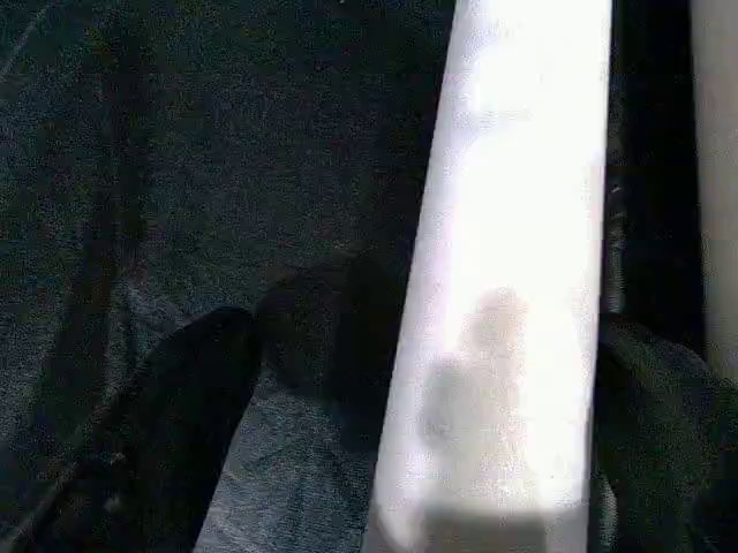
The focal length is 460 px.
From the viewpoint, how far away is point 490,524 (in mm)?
69

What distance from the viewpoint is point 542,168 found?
0.256ft

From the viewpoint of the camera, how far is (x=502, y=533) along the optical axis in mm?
69

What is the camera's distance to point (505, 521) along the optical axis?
6.9 centimetres

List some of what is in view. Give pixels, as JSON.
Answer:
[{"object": "leg", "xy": [506, 278]}]

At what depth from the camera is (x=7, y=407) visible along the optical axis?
137 millimetres

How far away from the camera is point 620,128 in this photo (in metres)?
0.13

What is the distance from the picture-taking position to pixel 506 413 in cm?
7.2
